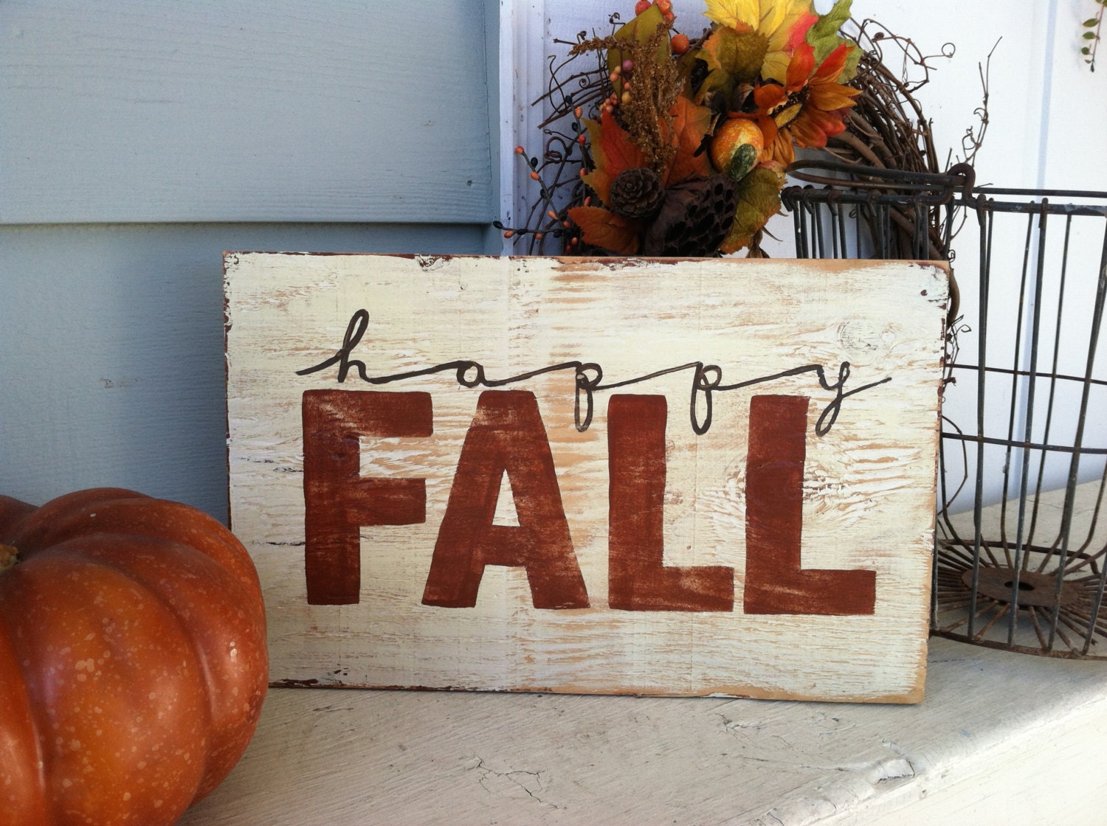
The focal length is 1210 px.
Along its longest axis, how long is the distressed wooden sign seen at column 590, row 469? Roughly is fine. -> I'd put the distressed wooden sign seen at column 590, row 469 at 16 inches.
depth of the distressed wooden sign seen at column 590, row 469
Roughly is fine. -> Somewhere near 27 inches.
